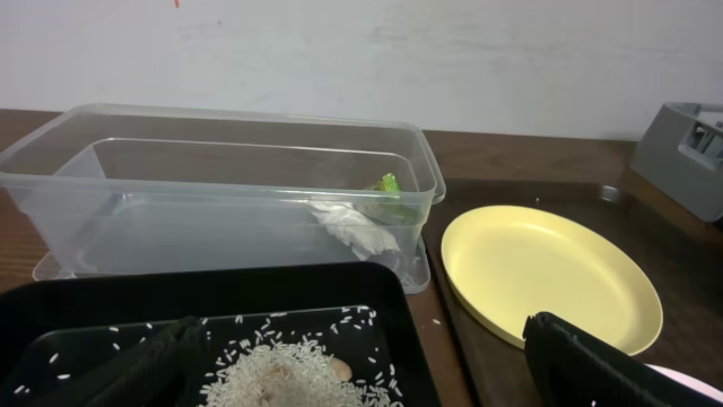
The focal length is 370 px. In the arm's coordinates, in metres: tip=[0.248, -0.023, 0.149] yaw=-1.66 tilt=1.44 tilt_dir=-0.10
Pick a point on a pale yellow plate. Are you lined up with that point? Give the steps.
Pale yellow plate: pixel (531, 265)
Where the gripper would land if lowered vertically: below the image
Error right in the image ≈ 0.177 m
Error up in the image ≈ 0.199 m
Image right, in the arm's axes = (cos(yaw), sin(yaw)) = (cos(-1.66), sin(-1.66)) = (-0.089, -0.996)
Image up, in the arm's axes = (-sin(yaw), cos(yaw)) = (0.996, -0.089)
Move = error right × image right + error up × image up = 0.177 × (-0.089, -0.996) + 0.199 × (0.996, -0.089) = (0.182, -0.194) m
Target = tip + move = (0.248, -0.023) + (0.182, -0.194) = (0.430, -0.217) m
Length of the move = √(0.182² + (-0.194)²) = 0.266 m
Lined up (within 0.02 m)? 0.266 ≥ 0.02, so no
